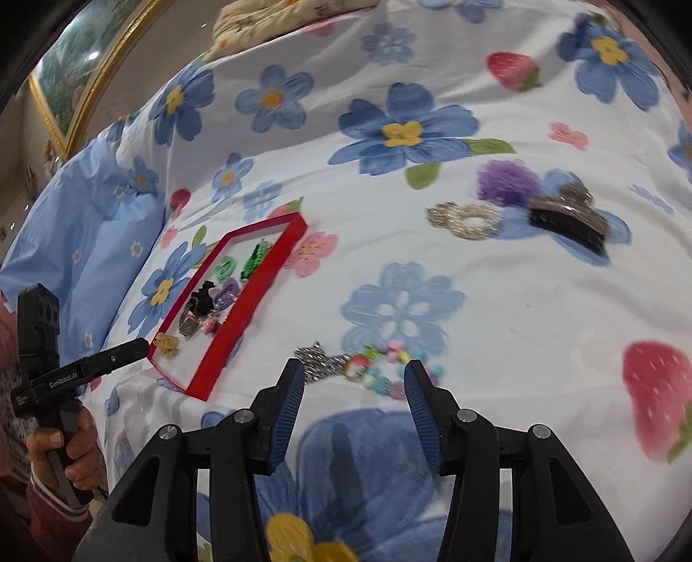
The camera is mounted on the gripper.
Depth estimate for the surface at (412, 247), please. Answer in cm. 26.7
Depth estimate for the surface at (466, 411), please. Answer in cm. 7.7
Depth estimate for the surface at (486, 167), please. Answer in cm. 26.7
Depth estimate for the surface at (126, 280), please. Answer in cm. 58.1
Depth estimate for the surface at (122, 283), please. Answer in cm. 57.0
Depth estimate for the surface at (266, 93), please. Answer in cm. 43.6
